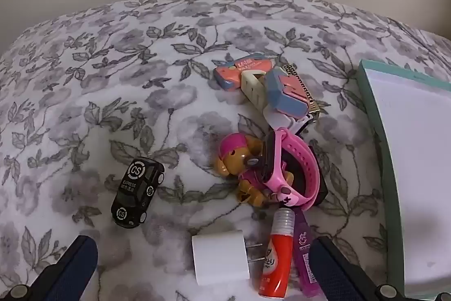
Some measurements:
Along its longest axis, how long is the black toy car (millimeters)? A rough figure will do. Reply in plain English. Roughly 70 millimeters at its longest.
Which of the black toy car and the orange glue tube is at the greater distance from the camera? Reply in plain English. The black toy car is further away.
What's the distance between the purple pen at [303, 236] and the black toy car at [142, 177] (millimeters)? A rough figure will do. Reply in plain English. Approximately 154 millimeters.
Find the distance between the purple pen and the camera. Measure in millimeters. A rough figure will do. Reply in plain English. Depth: 198 millimeters.
